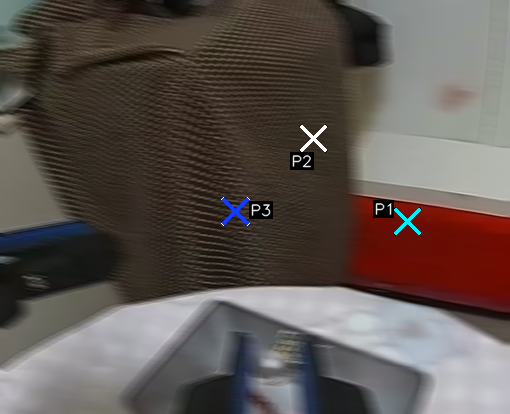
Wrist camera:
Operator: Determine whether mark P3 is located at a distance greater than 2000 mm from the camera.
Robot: No.
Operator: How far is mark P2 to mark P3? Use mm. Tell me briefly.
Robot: Around 267 mm, point to point.
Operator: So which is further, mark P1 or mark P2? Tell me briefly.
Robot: Mark P1, I'd say.
